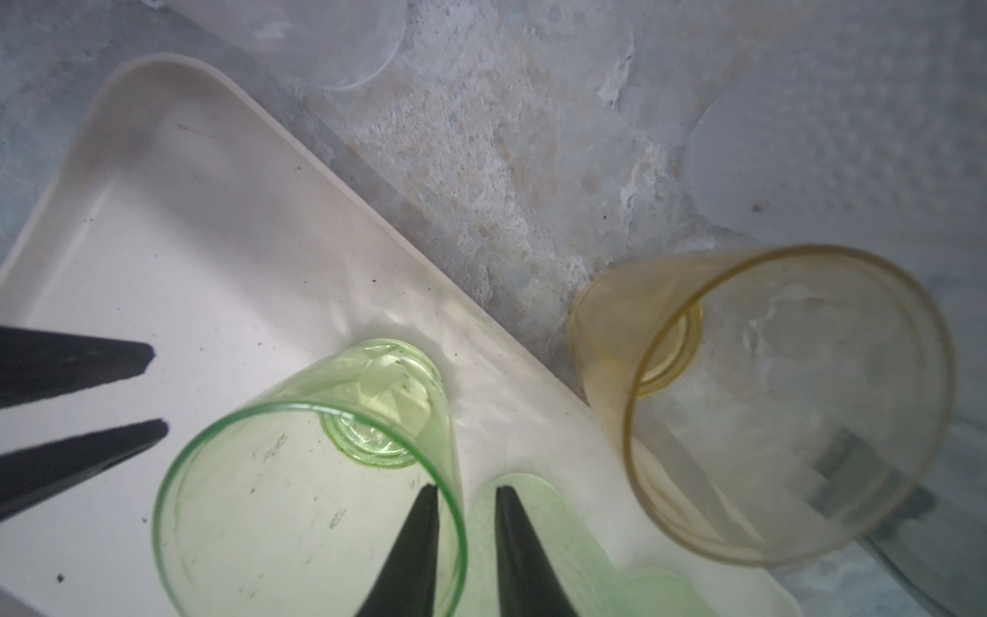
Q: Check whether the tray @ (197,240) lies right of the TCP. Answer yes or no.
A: no
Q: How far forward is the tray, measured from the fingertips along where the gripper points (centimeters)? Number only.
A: 8.0
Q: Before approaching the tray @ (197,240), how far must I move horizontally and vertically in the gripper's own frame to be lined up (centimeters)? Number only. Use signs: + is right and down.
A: -11.0, -4.6
